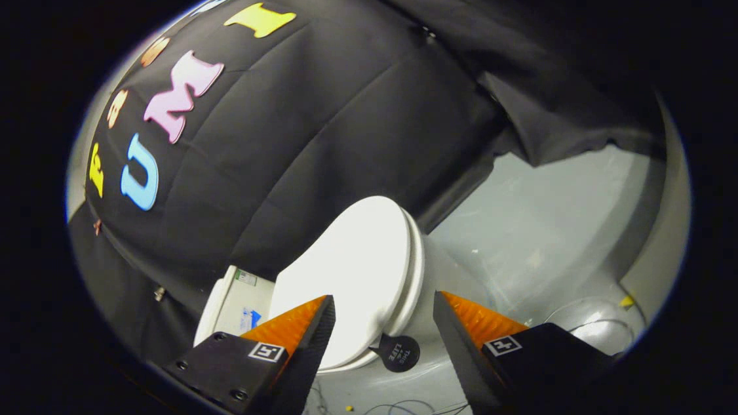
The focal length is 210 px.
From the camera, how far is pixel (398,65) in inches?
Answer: 21.9 inches
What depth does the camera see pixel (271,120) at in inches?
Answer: 22.7 inches
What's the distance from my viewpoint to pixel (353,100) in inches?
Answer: 23.5 inches
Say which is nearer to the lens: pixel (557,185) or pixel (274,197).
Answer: pixel (557,185)
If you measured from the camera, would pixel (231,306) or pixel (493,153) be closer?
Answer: pixel (231,306)
